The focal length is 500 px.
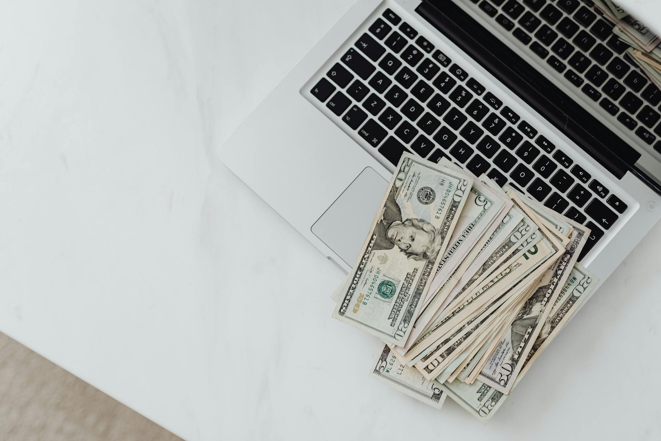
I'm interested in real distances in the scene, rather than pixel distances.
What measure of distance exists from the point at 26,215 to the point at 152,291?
21cm

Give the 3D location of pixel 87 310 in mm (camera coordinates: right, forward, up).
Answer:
(-320, 663, -118)

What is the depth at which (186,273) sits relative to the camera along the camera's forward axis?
26.4 inches

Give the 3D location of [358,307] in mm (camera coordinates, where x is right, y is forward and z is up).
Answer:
(35, 634, -110)

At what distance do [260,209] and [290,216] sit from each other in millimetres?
50

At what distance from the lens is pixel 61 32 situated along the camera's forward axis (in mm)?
723

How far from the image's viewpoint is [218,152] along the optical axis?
0.67 metres

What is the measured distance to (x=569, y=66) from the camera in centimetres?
66

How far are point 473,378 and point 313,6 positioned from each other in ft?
1.80

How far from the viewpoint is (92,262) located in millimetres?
673

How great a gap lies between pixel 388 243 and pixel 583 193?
0.26 m

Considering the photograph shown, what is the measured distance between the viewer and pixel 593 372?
650mm

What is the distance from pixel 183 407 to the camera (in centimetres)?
64

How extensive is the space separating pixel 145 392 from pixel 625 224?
0.64 m

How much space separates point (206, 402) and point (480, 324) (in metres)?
0.36

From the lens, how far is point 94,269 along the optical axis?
67cm

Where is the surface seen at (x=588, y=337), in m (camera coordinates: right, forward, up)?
(0.34, 0.66, -0.15)

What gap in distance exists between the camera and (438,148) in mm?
654
